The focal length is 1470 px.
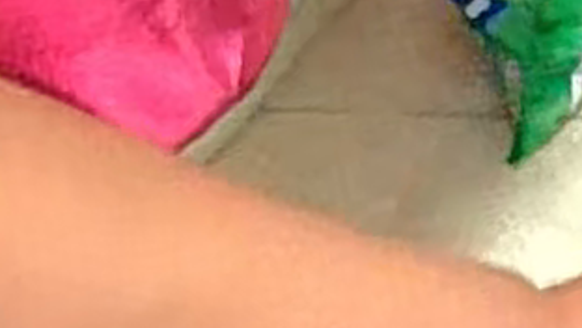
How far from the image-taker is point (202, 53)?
40.8 cm

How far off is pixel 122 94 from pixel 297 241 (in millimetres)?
64

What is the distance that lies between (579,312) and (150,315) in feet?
0.415

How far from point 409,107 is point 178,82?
16.14 inches

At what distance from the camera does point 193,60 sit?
1.332ft

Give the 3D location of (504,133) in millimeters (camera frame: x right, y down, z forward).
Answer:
(116, -16, 795)

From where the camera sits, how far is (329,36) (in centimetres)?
80.0

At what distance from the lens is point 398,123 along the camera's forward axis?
31.91 inches

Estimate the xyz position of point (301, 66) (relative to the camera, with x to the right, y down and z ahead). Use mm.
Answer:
(6, -54, 809)

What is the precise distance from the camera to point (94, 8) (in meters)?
0.373

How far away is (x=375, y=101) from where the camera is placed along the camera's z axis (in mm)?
809

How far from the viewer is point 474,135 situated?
803 mm

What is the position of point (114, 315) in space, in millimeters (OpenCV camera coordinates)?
(-40, 35, 347)

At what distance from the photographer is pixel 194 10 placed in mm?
398

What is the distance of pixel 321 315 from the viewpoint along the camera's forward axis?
370mm
